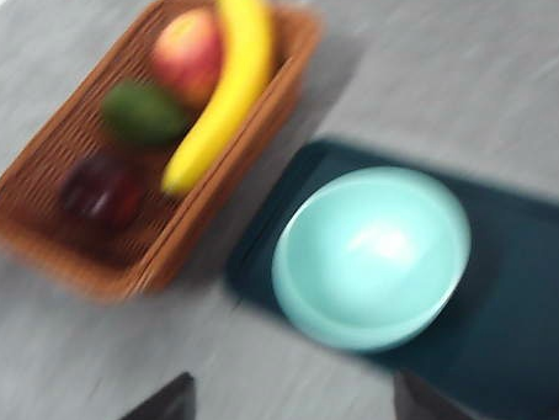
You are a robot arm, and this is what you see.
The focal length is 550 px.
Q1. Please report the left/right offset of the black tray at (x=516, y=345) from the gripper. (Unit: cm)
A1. Right 14.5 centimetres

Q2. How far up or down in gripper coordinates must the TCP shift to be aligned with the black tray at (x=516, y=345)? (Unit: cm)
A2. Down 11.1 centimetres

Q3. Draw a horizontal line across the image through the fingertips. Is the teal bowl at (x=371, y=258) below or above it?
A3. Above

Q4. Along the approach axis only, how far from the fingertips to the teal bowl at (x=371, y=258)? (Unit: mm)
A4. About 279 millimetres

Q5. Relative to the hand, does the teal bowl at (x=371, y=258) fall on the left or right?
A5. Right

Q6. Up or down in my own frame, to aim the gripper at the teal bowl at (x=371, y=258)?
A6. Down

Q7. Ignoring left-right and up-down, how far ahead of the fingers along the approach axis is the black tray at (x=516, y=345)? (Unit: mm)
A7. About 210 millimetres

